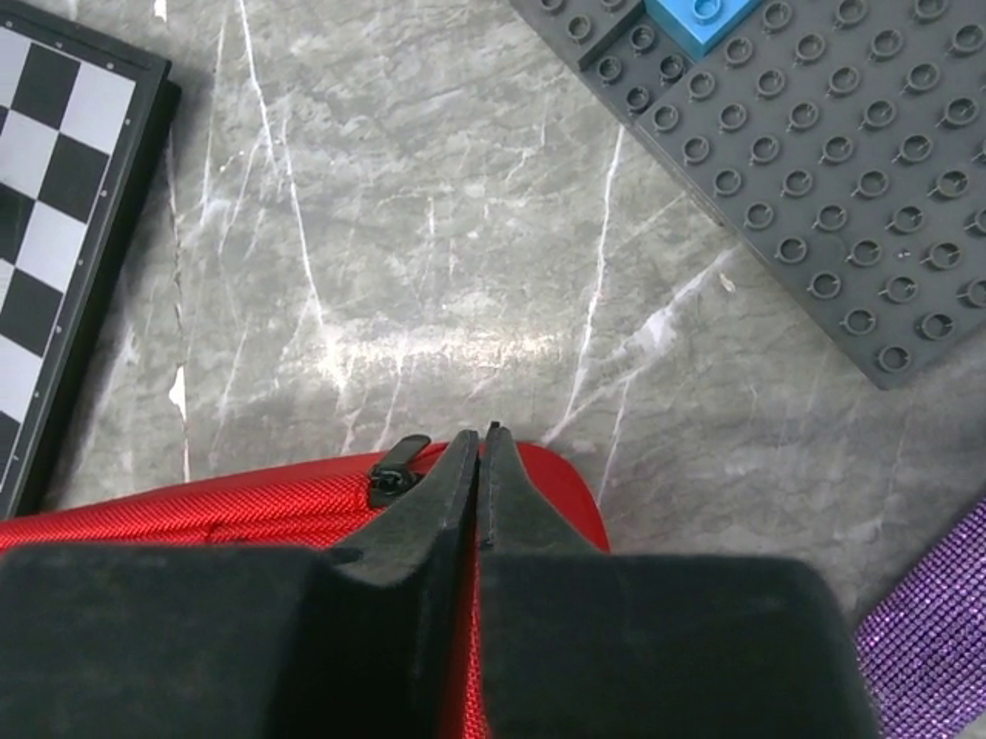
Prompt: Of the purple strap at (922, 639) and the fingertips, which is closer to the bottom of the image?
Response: the purple strap at (922, 639)

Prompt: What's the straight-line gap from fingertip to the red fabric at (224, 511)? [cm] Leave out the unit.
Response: 10.1

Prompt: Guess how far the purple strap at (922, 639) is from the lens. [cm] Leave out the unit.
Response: 18.5

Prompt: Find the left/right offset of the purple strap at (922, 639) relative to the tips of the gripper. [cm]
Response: right by 13.4

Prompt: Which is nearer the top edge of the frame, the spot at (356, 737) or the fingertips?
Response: the fingertips

